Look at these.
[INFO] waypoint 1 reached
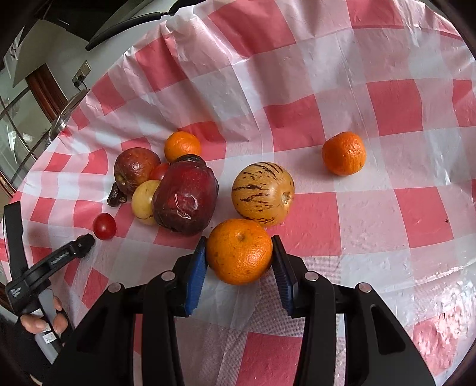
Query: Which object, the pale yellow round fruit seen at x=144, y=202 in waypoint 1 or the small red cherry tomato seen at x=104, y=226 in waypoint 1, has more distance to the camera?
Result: The small red cherry tomato
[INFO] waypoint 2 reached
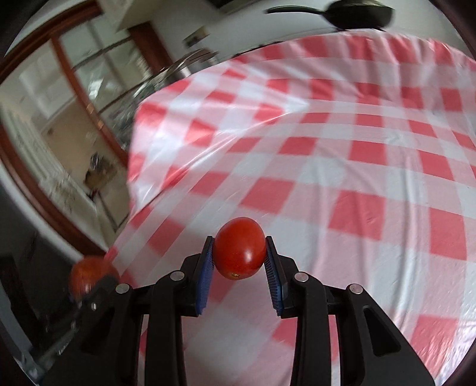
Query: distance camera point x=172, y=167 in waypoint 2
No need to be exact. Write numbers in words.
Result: Thirty-four centimetres
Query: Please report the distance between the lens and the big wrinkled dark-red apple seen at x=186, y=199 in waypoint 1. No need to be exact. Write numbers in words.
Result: Thirteen centimetres
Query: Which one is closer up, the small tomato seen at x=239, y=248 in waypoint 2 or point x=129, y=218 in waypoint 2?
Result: The small tomato seen at x=239, y=248 in waypoint 2
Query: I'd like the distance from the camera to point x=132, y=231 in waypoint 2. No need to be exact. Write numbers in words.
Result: Thirty centimetres
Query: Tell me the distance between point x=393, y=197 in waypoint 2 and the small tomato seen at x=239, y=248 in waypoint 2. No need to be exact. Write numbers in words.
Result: Seventeen centimetres
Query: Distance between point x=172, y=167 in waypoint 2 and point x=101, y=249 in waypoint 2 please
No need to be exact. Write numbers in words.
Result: One hundred thirty-nine centimetres
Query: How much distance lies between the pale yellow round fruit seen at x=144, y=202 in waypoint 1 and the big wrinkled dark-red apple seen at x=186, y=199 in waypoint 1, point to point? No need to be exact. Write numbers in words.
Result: Six centimetres
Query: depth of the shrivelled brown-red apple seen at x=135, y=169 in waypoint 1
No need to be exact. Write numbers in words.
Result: Nineteen centimetres
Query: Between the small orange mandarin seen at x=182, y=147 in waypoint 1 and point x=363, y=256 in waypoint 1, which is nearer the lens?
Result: Point x=363, y=256 in waypoint 1
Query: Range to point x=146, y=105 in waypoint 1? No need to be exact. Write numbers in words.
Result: Eighteen centimetres
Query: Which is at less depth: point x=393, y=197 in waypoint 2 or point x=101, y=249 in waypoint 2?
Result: Point x=393, y=197 in waypoint 2
